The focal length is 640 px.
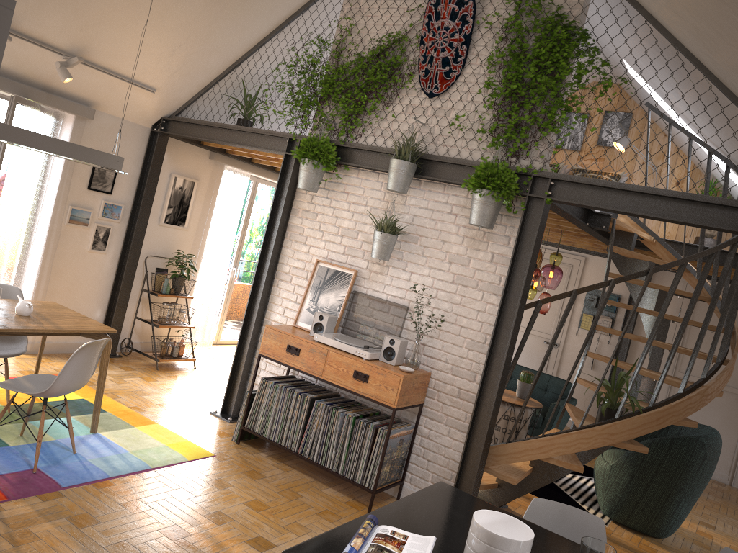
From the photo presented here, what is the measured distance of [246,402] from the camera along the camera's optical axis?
5.00 m

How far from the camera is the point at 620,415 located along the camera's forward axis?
434 cm

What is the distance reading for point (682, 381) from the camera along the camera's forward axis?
442cm

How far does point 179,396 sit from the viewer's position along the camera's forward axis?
5811mm

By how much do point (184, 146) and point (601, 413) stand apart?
4.96 m

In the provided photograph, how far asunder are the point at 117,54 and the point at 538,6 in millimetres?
3495

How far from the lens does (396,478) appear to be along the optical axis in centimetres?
460

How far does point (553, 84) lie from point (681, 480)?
325 centimetres

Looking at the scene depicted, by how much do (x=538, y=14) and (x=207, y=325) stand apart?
5.17 m

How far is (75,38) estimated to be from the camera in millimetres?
5173

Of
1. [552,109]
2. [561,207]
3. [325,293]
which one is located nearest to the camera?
[552,109]

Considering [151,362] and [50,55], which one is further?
[151,362]

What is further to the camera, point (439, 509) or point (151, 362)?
point (151, 362)

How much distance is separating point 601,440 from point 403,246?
6.37ft

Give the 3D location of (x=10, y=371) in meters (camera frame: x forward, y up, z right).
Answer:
(5.36, -1.02, -3.01)

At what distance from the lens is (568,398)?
17.3 feet

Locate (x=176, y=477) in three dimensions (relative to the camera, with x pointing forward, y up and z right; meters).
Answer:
(4.13, -1.47, -1.25)

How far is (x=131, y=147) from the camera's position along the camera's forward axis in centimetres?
642

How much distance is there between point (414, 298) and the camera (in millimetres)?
4832

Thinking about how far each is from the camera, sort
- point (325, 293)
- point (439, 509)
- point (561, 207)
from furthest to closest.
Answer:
1. point (325, 293)
2. point (561, 207)
3. point (439, 509)

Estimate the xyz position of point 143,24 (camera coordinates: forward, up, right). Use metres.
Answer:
(5.29, 1.86, -1.87)

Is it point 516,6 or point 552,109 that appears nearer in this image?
point 552,109

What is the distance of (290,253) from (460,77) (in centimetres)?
203
